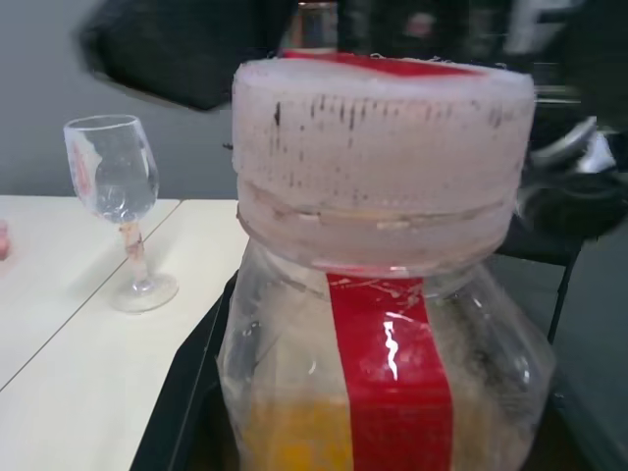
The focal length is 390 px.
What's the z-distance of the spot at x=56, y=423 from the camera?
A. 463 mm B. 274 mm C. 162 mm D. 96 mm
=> B
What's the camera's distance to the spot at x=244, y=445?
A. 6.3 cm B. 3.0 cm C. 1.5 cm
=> A
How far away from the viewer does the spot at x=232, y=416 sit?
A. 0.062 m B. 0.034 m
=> A
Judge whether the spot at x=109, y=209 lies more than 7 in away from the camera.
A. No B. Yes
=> B
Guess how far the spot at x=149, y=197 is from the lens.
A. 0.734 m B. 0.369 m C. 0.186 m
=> B
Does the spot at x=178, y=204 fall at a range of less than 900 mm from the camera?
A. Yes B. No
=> A
